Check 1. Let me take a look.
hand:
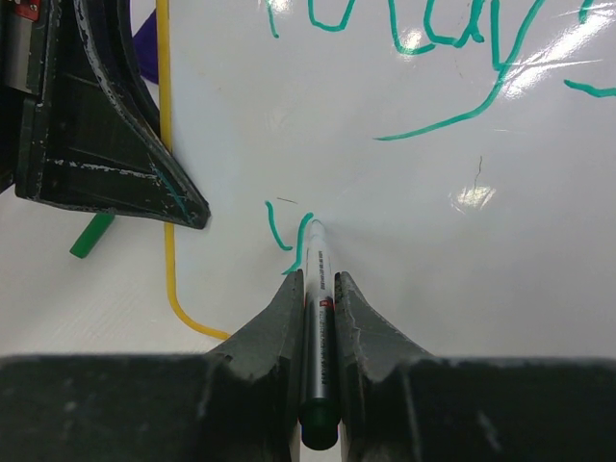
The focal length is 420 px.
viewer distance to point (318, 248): 18.4 cm.
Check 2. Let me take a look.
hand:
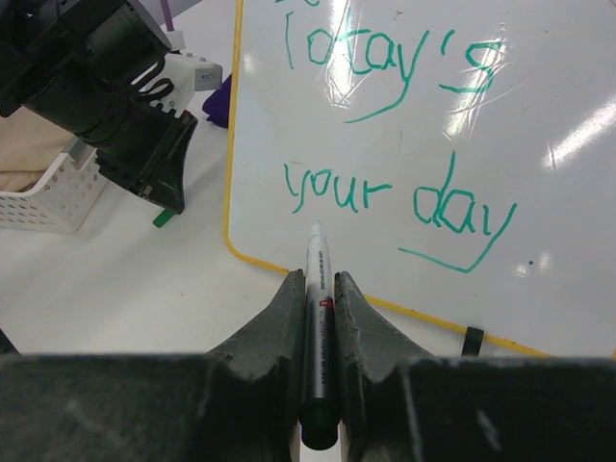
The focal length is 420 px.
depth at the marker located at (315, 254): 17.5 cm.
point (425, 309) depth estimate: 34.4 cm.
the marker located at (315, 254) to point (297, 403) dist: 8.5 cm.
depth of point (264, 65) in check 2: 34.6 cm.
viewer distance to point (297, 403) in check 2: 9.6 cm.
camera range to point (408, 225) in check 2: 33.0 cm.
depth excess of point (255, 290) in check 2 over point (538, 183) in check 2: 13.9 cm.
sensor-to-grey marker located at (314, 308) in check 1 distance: 12.9 cm.
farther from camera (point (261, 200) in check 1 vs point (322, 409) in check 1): Point (261, 200) in check 1.
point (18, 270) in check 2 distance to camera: 49.0 cm.
